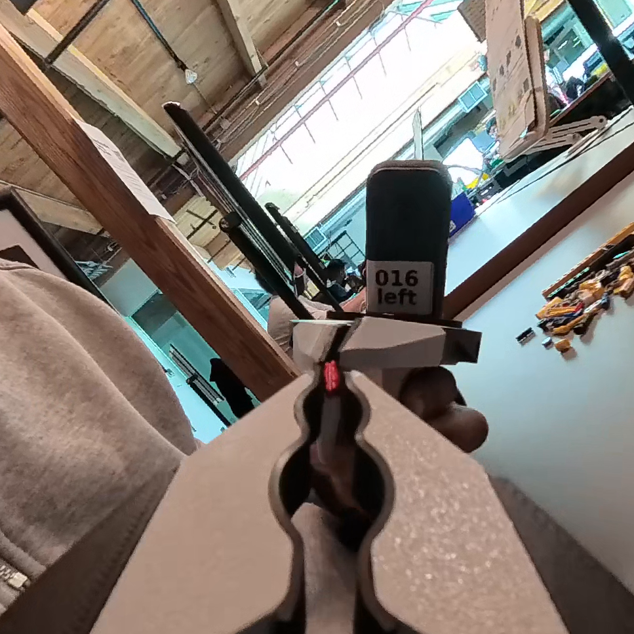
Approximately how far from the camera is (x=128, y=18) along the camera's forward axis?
4624 mm

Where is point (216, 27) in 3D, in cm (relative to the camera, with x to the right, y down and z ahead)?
(-91.3, -256.3, 559.6)

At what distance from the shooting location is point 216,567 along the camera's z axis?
0.071 metres

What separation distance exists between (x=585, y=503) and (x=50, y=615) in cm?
21.9

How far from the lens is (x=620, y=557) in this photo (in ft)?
0.572

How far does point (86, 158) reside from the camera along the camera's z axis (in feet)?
6.646

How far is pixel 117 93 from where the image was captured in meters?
4.768

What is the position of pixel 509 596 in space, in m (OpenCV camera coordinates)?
(0.027, 0.039, 0.065)

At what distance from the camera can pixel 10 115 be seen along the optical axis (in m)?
2.050

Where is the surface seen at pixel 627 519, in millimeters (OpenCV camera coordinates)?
(121, 80, 190)

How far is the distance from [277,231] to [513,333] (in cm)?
44.4

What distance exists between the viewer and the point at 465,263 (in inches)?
40.82

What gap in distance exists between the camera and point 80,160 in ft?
6.661

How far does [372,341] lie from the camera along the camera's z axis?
174 mm
